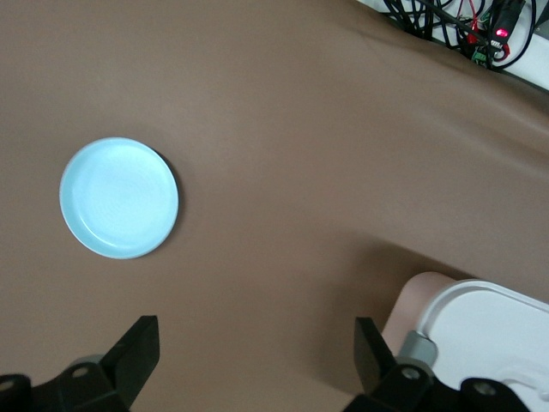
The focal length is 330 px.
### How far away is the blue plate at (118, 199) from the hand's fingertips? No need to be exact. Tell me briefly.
438 millimetres, roughly.

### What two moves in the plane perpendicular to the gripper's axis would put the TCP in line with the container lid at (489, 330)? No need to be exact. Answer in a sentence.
Move the gripper 251 millimetres right and 93 millimetres down.

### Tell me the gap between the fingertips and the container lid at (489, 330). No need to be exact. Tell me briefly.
About 336 millimetres straight-line.

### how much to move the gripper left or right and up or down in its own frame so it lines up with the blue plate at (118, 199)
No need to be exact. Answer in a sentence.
Aligning the claw with the blue plate at (118, 199) in gripper coordinates takes 240 millimetres left and 47 millimetres up.

